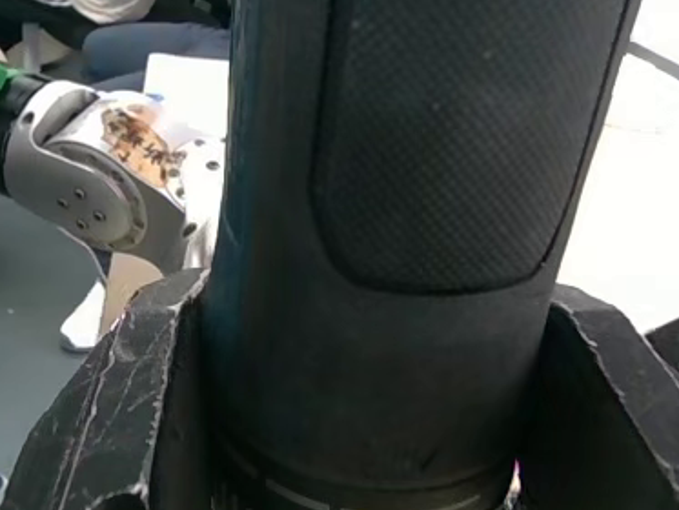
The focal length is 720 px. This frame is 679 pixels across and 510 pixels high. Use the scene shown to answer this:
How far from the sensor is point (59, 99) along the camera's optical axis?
282mm

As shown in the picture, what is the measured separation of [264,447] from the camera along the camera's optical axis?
2.98 inches

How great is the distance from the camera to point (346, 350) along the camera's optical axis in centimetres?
6.8

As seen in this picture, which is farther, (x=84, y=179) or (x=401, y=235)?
(x=84, y=179)

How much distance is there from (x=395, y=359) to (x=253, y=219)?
0.061 feet

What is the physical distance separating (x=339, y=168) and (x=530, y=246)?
0.02 m

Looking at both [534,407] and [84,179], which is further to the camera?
[84,179]

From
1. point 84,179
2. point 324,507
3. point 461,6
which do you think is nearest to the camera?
point 461,6

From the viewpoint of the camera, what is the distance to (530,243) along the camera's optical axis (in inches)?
2.60

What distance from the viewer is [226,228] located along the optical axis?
7.1 centimetres

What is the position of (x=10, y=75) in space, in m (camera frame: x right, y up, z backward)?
(-0.139, 0.075, -0.292)

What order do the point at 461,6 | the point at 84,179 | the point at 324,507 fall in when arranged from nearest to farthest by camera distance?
the point at 461,6
the point at 324,507
the point at 84,179

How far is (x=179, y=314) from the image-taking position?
3.04 inches

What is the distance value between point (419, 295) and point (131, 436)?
0.03 metres

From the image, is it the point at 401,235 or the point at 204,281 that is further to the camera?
the point at 204,281

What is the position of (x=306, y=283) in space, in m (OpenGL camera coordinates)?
(-0.003, -0.003, -0.066)

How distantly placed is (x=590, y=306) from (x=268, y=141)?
4.1 centimetres

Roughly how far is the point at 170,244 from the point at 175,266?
10 millimetres

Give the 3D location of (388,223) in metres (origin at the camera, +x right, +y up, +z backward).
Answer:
(0.004, 0.003, -0.062)

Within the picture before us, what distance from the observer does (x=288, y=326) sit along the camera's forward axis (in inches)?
2.69

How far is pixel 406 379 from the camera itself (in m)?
0.07

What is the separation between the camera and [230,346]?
7.4cm
